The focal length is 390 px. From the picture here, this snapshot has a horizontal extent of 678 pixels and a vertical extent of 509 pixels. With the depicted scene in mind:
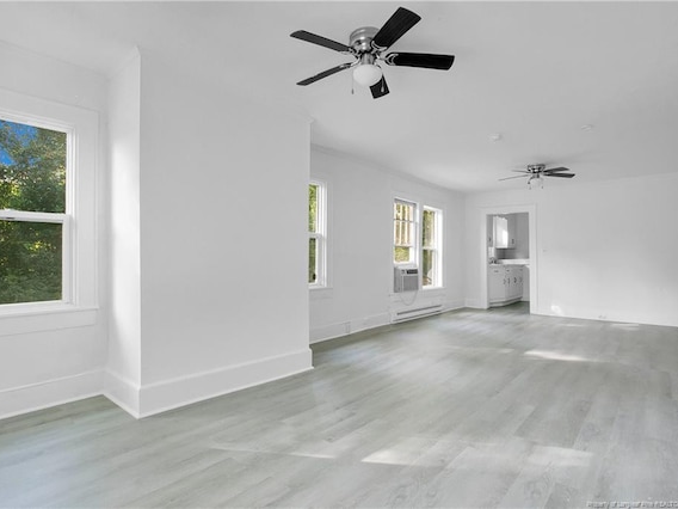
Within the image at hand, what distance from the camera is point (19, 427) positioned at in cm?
255

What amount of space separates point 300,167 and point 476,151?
2679mm

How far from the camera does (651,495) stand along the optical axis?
192 cm

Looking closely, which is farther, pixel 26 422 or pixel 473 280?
pixel 473 280

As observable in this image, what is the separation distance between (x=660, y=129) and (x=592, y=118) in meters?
0.97

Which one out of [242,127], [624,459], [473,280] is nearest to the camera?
[624,459]

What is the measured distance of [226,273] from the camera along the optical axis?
3.26 m

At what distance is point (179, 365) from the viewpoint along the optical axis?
296 cm

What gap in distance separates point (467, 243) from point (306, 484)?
7.57 metres

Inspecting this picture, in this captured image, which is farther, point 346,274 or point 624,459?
point 346,274

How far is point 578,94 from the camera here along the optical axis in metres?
3.44

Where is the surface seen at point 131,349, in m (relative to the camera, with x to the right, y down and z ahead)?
(-1.52, 0.70, 2.86)

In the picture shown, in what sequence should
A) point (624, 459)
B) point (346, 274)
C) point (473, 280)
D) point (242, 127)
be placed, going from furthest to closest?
point (473, 280)
point (346, 274)
point (242, 127)
point (624, 459)

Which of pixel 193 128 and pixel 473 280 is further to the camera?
pixel 473 280

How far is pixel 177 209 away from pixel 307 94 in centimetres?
153

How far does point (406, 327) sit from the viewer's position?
619 centimetres

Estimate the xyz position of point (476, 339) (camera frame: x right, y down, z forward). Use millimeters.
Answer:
(1876, 1162, 5381)

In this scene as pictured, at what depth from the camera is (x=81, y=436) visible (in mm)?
2429

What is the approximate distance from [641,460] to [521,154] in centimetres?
416

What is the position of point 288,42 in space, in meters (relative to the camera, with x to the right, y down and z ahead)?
(-0.34, -1.43, 2.64)

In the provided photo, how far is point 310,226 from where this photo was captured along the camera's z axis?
5178 mm

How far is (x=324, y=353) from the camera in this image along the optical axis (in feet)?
15.0

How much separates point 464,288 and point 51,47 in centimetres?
803
